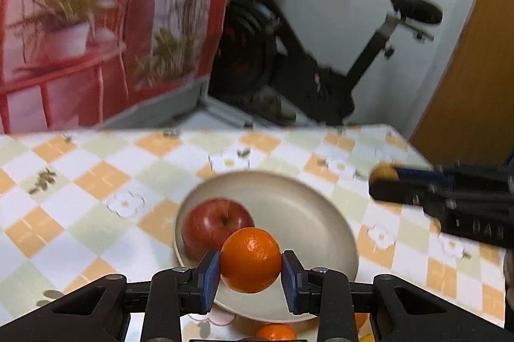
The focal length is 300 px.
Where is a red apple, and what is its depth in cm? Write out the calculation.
Position in the image: (215, 219)
Opposite edges: (183, 244), (241, 205)
Span in the image = √((241 - 183)² + (244 - 205)²) = 70 px
Physical span ≈ 6.4 cm
Distance from the camera = focal length · physical span / span in the image = 300 · 6.4 / 70 = 27.4 cm
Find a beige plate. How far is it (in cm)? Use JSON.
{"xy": [300, 219], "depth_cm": 36.3}
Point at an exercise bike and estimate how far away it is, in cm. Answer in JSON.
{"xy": [249, 62], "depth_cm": 130.3}
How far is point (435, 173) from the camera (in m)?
0.207
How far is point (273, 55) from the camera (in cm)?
125.2
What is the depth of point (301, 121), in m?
1.503
